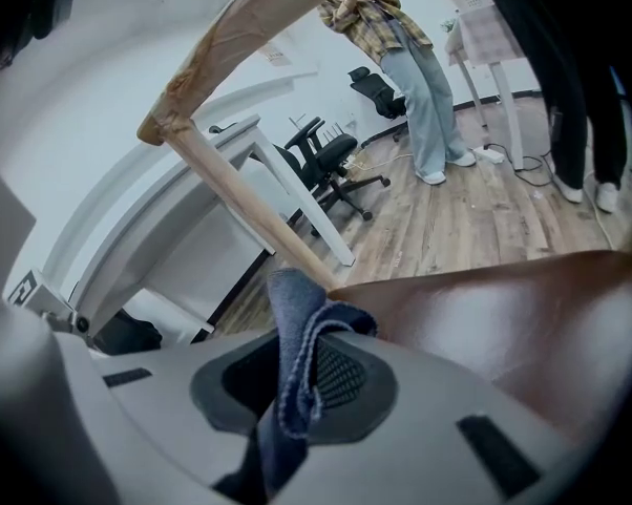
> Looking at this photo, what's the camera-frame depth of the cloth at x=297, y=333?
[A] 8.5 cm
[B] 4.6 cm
[A] 8.5 cm
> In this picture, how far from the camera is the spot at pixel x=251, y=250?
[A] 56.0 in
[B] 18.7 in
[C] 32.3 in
[A] 56.0 in
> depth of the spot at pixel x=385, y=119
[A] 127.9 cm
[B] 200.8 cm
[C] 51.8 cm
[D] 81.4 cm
[B] 200.8 cm
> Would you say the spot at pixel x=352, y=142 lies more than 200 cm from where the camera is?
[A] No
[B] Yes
[A] No
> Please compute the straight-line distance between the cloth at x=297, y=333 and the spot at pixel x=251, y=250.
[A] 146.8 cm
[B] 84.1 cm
[A] 146.8 cm
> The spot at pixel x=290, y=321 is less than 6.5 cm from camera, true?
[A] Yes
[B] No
[B] No
